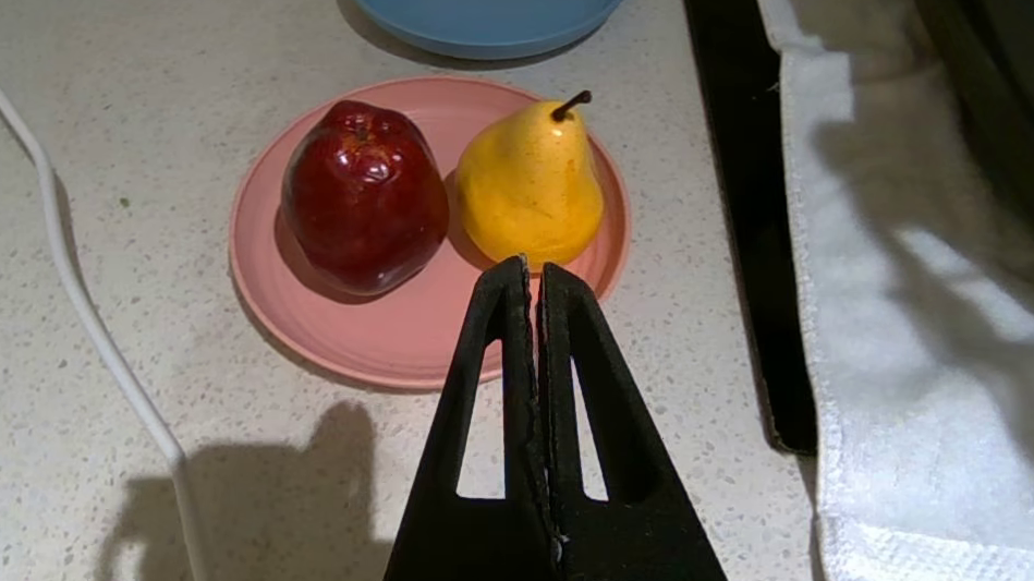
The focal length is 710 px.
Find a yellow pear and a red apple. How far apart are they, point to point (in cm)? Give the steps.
Yellow pear: pixel (530, 183), depth: about 30.3 cm
Red apple: pixel (361, 193), depth: about 28.3 cm
Gap in the image plane: about 7.0 cm
Depth gap = 30.3 - 28.3 = 2.0 cm
Straight-line distance = sqrt(gap in the image plane^2 + depth gap^2) = sqrt(7.0^2 + 2.0^2) = 7.3 cm
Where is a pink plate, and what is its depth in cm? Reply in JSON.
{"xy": [410, 341], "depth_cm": 31.3}
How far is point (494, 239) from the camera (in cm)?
31.9
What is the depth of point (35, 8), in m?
0.435
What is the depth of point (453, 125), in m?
0.375
